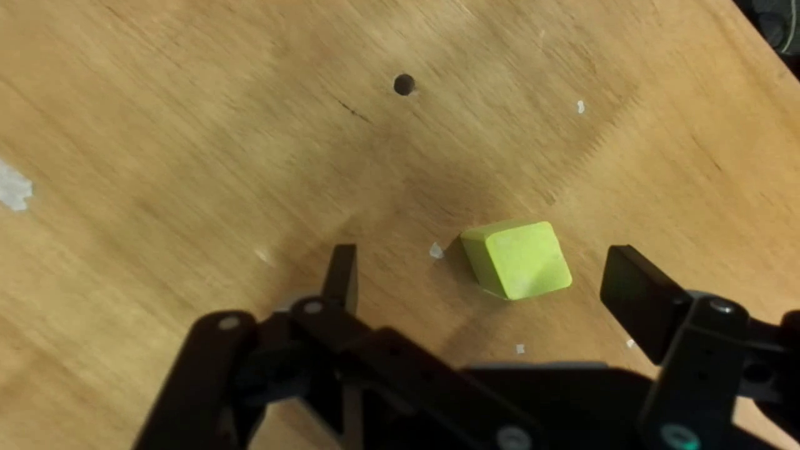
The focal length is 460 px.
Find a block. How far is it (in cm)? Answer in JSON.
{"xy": [528, 262], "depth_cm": 18.3}
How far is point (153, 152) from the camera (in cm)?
19.9
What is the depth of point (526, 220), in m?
0.207
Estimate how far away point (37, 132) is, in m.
0.191
